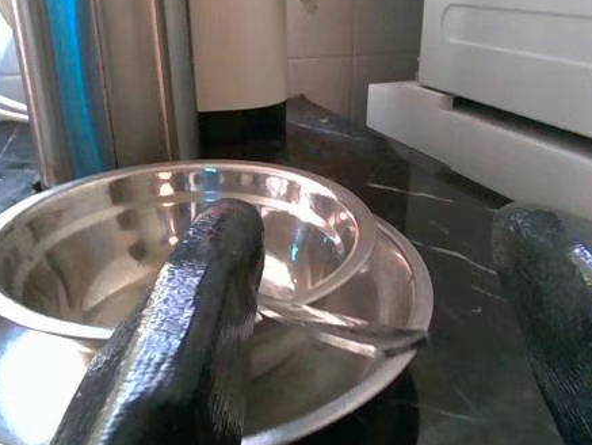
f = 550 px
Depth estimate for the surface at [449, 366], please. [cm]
21.8 centimeters or so.
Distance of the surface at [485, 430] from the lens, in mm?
The surface at [485, 430] sits about 189 millimeters away.
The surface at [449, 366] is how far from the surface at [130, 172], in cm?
They're about 16.3 centimeters apart.
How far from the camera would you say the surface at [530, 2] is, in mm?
Roughly 386 millimeters.
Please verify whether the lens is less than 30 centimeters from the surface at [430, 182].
No
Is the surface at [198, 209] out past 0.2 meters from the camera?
Yes
